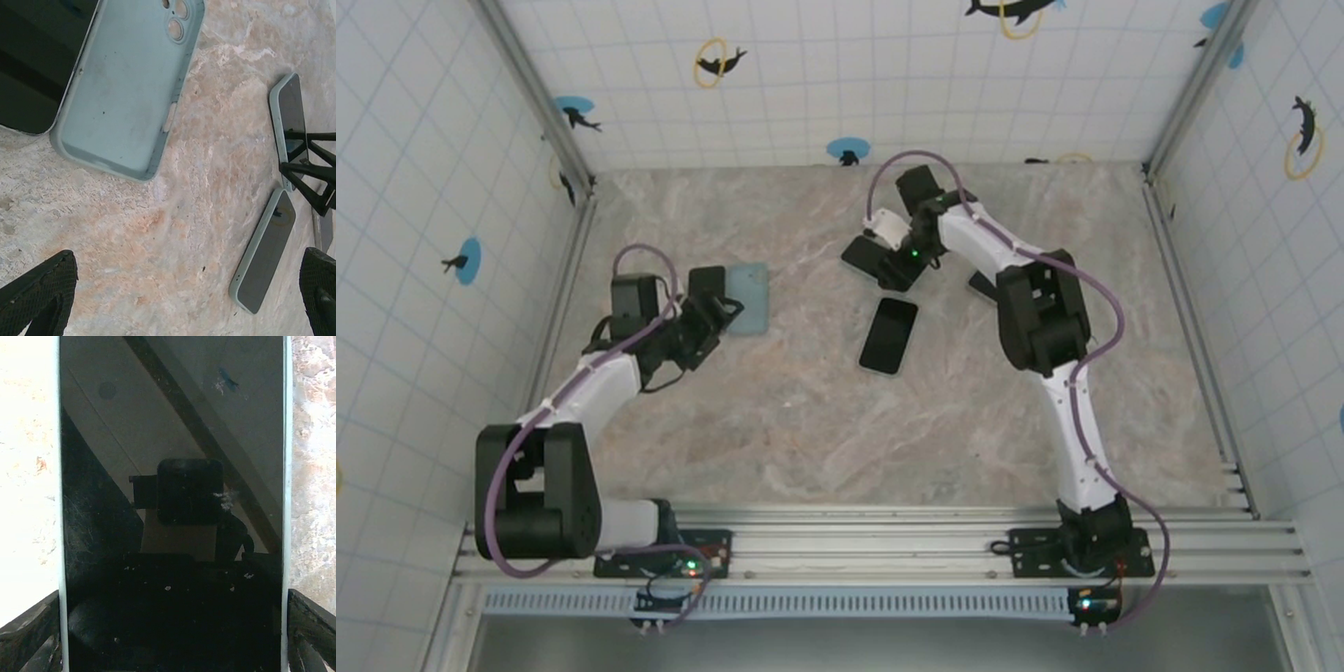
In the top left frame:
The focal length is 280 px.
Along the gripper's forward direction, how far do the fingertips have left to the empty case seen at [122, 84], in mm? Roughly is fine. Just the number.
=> 111
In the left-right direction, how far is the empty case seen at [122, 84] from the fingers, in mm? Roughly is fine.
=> left 41
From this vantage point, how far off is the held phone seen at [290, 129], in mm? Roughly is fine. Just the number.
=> 349
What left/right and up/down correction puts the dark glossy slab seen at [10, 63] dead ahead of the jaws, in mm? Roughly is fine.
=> left 80 and up 59
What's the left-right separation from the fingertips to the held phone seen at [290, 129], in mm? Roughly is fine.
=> right 133
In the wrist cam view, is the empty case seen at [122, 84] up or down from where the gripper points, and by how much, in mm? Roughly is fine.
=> up 41
